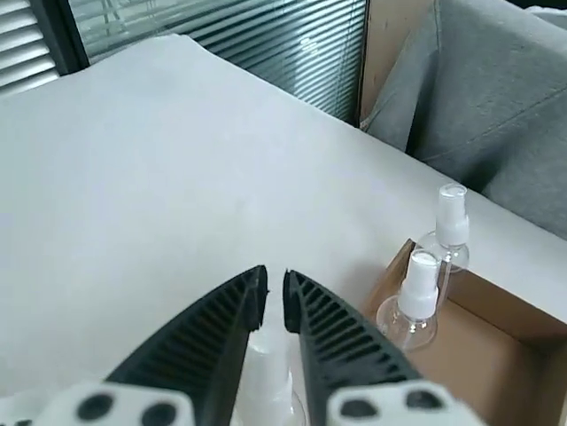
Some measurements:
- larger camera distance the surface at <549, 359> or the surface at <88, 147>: the surface at <88, 147>
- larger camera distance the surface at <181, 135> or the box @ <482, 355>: the surface at <181, 135>
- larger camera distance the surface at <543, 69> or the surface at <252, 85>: the surface at <252, 85>
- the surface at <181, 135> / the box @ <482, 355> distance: 18 inches
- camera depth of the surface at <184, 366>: 3 inches
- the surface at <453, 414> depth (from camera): 3 inches
